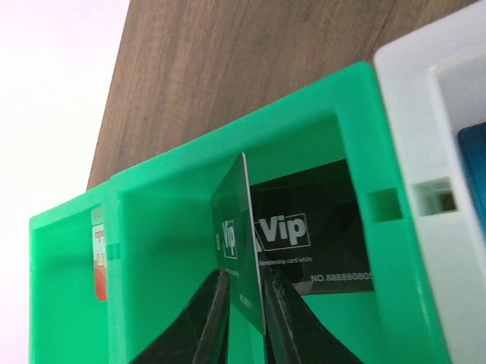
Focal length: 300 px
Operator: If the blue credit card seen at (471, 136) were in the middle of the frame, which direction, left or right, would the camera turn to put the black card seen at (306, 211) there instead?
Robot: Left.
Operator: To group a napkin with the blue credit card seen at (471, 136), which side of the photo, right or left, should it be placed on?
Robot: Right.
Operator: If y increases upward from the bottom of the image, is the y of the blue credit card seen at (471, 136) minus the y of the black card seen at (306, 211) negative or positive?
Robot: Positive.
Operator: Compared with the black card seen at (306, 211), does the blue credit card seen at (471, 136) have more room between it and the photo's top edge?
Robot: No.
